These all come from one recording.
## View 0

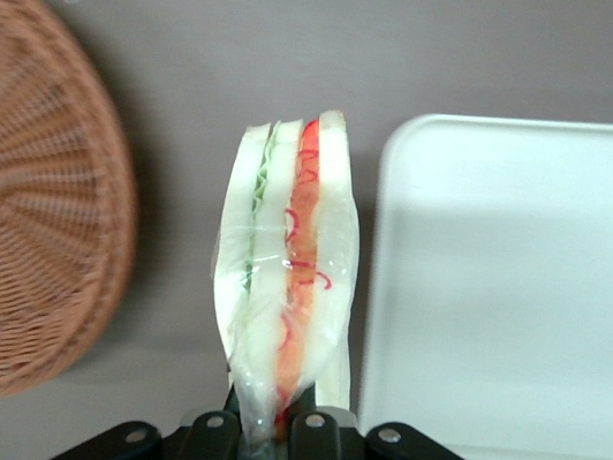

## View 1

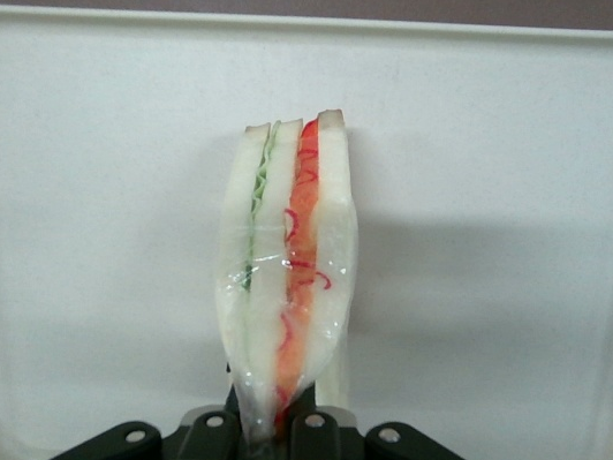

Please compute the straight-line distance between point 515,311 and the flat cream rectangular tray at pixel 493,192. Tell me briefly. Looks like 2.7 in.
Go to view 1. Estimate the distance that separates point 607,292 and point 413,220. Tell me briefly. About 4.6 in apart.
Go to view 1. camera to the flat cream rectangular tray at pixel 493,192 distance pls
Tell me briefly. 9.2 in, roughly.
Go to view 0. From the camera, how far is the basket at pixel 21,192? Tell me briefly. The basket at pixel 21,192 sits about 12.4 in away.
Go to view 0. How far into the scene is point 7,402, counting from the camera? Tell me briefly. The camera is 14.6 in from point 7,402.
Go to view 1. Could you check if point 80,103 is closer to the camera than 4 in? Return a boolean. False
